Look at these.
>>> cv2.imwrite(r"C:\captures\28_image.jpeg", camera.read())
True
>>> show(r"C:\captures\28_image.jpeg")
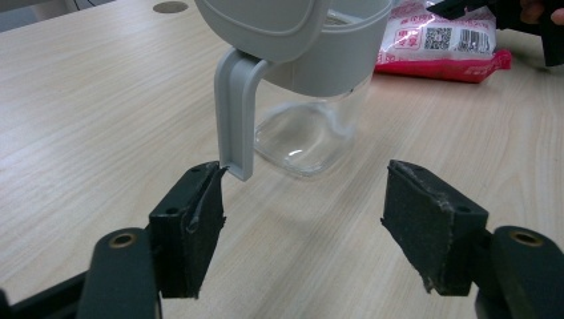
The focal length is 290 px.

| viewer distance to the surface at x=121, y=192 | 191 mm |
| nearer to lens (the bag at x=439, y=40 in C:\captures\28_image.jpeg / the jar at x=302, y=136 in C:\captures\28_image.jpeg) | the jar |
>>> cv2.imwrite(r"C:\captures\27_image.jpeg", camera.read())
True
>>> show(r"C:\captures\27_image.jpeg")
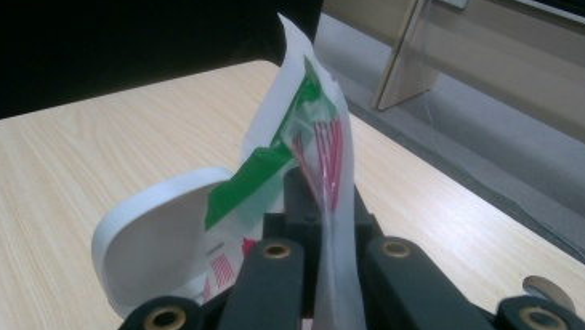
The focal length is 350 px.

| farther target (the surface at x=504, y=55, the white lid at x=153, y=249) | the surface at x=504, y=55 |
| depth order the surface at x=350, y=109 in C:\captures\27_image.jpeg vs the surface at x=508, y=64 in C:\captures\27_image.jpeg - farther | the surface at x=350, y=109 in C:\captures\27_image.jpeg |
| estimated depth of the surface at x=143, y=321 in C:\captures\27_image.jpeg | 54 mm |
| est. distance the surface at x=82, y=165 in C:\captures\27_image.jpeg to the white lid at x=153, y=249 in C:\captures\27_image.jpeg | 289 mm |
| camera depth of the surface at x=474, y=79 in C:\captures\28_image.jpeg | 283 mm |
